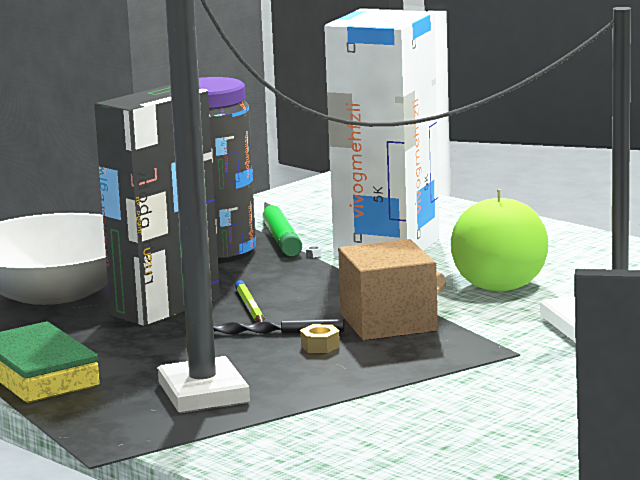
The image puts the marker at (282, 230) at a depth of 1.69 metres.
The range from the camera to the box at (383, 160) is 1.63 metres.
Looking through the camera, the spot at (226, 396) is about 1.35 metres away.
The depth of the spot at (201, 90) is 1.52 metres.
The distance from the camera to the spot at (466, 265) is 1.55 metres.
